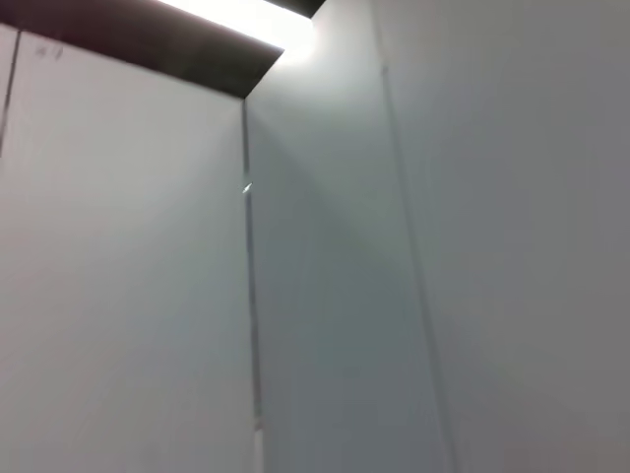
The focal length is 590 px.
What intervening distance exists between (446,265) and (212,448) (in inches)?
18.45

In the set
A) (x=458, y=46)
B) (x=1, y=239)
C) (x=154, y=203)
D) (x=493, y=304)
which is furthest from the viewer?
(x=154, y=203)

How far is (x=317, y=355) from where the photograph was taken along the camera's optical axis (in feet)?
2.730

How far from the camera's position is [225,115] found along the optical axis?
116.4 cm

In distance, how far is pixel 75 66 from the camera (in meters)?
1.016

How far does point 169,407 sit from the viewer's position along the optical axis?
2.880 feet

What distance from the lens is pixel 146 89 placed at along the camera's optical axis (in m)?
1.082

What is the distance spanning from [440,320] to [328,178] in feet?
1.057

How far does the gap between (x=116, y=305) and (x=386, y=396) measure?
17.08 inches

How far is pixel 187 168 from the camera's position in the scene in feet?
3.489

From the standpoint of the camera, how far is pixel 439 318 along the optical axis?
2.160 ft

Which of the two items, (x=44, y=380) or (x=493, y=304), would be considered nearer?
(x=493, y=304)

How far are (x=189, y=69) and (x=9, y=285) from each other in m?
2.096

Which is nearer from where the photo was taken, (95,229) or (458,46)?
(458,46)

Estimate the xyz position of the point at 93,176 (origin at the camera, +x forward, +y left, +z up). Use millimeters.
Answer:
(953, 363, 97)

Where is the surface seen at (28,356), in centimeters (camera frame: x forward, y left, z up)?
(80.0, 39.0, -15.7)

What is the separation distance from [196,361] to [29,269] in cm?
27.4

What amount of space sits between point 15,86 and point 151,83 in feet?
0.764

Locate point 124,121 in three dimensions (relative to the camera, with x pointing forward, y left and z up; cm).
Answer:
(102.7, 33.7, 19.9)

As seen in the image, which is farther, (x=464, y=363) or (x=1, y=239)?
(x=1, y=239)

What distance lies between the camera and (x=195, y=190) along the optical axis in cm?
105.2

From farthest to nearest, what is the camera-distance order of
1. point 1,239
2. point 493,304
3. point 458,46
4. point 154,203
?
point 154,203
point 1,239
point 458,46
point 493,304

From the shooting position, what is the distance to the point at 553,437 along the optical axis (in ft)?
1.730
